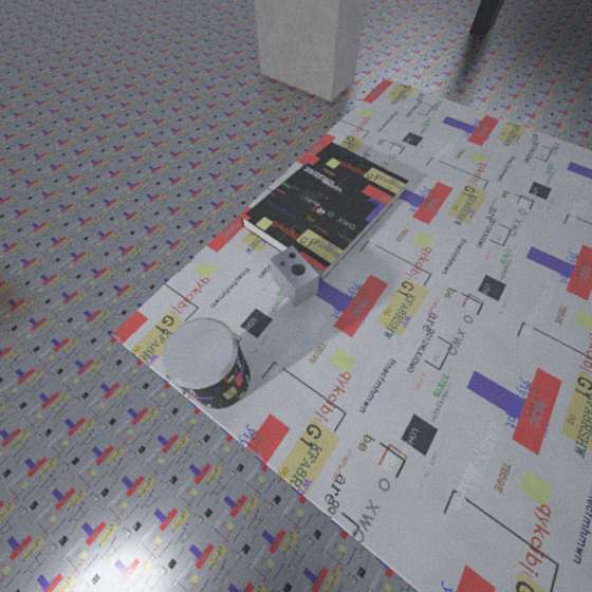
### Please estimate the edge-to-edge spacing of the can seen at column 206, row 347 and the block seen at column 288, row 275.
10.2 centimeters.

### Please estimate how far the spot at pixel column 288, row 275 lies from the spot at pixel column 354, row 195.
20.8 centimeters.

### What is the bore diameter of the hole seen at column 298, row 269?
2.0 centimeters.

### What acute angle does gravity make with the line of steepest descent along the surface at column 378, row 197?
90°.

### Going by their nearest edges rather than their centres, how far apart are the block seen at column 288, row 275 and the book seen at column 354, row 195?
0.7 centimeters.

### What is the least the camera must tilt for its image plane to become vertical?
61°.

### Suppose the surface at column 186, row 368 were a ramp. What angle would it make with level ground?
0°.

